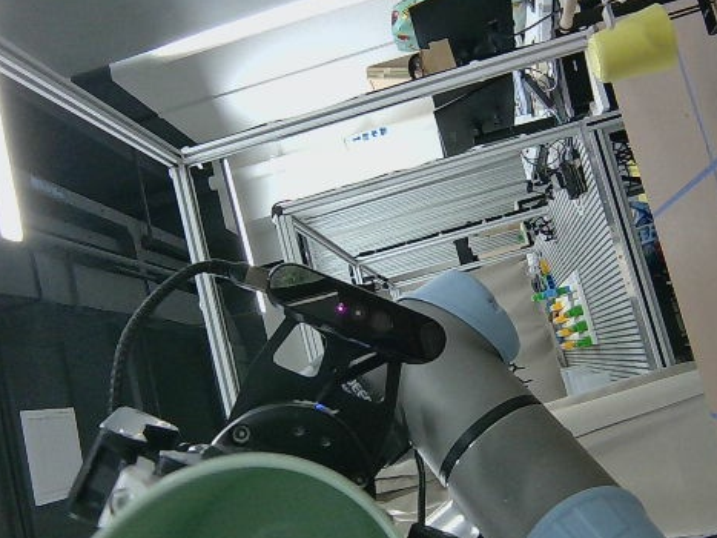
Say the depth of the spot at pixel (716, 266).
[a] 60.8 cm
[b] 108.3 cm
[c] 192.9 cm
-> b
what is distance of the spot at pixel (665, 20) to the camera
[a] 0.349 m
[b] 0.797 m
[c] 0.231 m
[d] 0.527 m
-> b
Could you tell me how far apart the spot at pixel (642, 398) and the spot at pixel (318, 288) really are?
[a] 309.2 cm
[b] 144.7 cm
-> b
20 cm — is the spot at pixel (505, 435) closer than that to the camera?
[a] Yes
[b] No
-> b
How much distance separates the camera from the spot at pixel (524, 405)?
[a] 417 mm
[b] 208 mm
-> a
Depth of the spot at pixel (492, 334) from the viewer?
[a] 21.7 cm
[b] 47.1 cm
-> b
